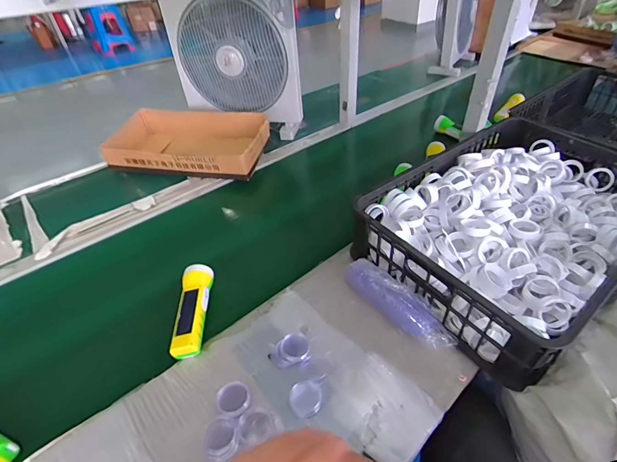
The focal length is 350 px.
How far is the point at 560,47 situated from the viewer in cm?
161.6

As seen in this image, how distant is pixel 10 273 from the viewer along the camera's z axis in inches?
29.98

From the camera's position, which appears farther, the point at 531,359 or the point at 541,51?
the point at 541,51

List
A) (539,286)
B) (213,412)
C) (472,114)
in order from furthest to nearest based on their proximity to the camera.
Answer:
(472,114) > (539,286) > (213,412)

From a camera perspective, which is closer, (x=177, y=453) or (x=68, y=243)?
(x=177, y=453)

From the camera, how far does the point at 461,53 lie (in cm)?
148.9

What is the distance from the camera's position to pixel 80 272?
2.742 ft

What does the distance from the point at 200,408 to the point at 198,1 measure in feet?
3.204

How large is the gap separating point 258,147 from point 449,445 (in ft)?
2.690

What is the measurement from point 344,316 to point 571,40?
192.7 cm

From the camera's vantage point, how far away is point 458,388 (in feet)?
1.635

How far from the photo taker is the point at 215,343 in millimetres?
592

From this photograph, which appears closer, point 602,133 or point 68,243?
point 68,243

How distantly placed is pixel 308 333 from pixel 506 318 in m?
0.307

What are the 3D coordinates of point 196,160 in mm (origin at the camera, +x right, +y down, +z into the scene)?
(-286, -182, 931)

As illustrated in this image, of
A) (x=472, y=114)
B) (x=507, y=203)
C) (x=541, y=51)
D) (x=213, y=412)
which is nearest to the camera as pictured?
(x=213, y=412)

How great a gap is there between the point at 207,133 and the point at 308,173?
358 mm

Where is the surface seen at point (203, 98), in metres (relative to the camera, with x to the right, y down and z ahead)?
(-0.321, -0.411, 1.113)

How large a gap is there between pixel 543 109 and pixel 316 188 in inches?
30.81

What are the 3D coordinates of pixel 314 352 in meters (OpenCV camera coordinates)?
(0.011, 0.194, 0.557)

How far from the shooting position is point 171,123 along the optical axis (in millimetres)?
1120

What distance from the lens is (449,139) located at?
105.4 cm

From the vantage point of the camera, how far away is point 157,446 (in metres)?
0.483
